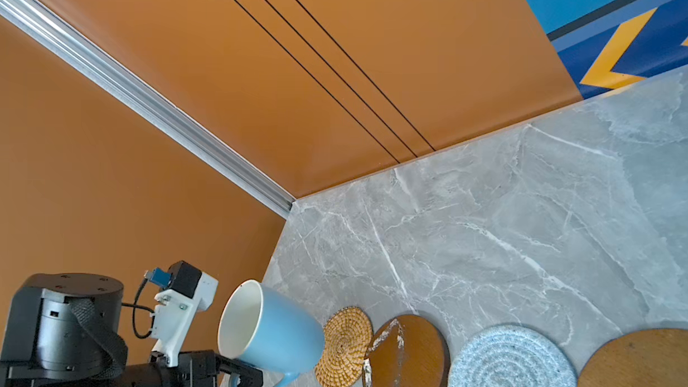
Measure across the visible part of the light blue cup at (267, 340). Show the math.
Physical span ≈ 11.6 cm
Edge pixels: (235, 290), (293, 379)
Span in the image = √((293 - 235)² + (379 - 290)²) = 106 px
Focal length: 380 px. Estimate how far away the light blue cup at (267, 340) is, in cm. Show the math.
Depth = focal length × physical span / span in the image = 380 × 11.6 / 106 = 41.6 cm
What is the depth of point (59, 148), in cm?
67.9
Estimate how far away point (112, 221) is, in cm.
71.1
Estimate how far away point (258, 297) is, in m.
0.445
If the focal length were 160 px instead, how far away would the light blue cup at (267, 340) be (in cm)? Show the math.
Depth = focal length × physical span / span in the image = 160 × 11.6 / 106 = 17.5 cm
